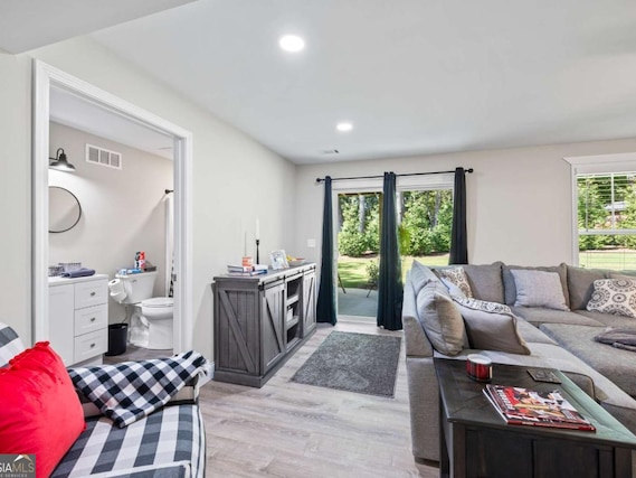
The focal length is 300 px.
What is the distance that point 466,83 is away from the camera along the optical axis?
2.28 metres

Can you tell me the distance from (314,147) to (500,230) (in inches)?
106

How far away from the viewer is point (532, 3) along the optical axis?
58.3 inches

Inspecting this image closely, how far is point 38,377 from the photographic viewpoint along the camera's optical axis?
1.03m

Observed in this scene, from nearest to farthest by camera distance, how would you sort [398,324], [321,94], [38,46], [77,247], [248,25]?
[38,46] → [248,25] → [321,94] → [77,247] → [398,324]

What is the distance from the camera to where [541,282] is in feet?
10.6

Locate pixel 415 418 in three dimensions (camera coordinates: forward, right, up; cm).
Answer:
(171, 56, -102)

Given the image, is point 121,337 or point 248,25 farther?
point 121,337

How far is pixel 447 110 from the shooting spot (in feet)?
9.10

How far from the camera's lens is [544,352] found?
1.89 meters

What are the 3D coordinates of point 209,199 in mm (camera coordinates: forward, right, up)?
(2760, -984, 356)

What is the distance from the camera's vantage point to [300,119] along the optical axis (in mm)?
3003

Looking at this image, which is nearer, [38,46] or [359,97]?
[38,46]

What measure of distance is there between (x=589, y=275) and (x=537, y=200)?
42.5 inches

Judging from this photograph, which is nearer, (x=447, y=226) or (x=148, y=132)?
(x=148, y=132)

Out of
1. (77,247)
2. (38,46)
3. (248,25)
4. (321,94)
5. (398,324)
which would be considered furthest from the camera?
(398,324)

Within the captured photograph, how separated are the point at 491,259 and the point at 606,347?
6.54 ft

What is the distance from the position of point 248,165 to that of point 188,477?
9.77ft

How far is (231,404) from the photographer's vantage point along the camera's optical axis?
235 centimetres

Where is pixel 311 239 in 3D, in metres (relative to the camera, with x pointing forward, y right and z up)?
(4.80, -0.10, 0.00)

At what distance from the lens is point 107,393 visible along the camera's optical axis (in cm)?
130

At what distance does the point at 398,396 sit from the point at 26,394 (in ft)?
7.58

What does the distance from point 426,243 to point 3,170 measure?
4.29 meters
